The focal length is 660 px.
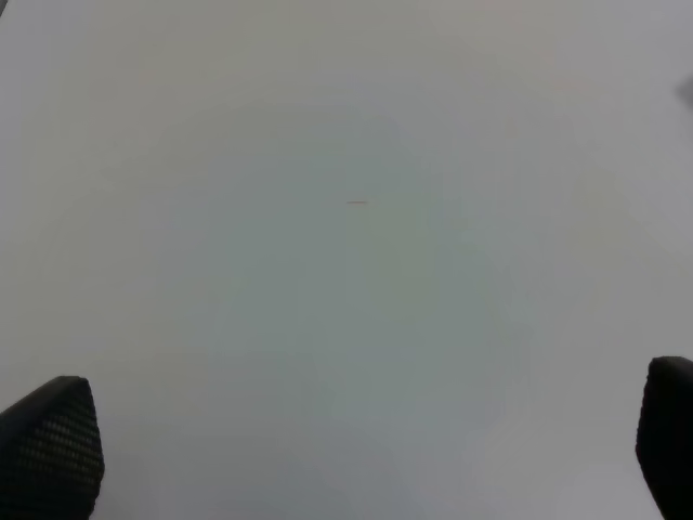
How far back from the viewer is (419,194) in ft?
1.509

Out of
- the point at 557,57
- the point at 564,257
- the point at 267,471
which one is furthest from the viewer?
the point at 557,57

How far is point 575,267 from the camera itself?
0.433m

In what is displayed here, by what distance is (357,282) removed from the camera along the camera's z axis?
0.418 metres

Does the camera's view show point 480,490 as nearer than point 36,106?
Yes

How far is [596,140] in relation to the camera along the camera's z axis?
19.59 inches

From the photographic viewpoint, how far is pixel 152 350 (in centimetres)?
38.5

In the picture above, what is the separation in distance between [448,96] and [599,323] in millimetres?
210

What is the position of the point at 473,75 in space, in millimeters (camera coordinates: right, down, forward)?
(99, -148, 529)

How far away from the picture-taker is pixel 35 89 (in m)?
0.492

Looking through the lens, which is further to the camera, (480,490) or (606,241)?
(606,241)

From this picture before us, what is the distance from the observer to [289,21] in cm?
55.3

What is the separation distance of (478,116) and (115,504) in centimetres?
35.9

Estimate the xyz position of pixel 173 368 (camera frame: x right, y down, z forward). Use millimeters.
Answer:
(-101, 62, 380)

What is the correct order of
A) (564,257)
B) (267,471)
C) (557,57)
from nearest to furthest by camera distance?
(267,471) < (564,257) < (557,57)

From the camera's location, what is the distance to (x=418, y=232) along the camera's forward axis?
1.450 feet

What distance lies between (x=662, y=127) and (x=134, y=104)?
397 millimetres

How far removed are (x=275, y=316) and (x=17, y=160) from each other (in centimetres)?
21.5

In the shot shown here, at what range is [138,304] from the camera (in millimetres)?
401

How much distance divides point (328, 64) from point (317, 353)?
25.2cm

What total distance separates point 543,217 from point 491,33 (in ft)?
0.634

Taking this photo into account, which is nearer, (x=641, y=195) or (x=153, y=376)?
(x=153, y=376)

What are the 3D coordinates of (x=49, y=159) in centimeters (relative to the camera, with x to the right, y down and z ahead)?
(-20.6, -7.0, 45.7)
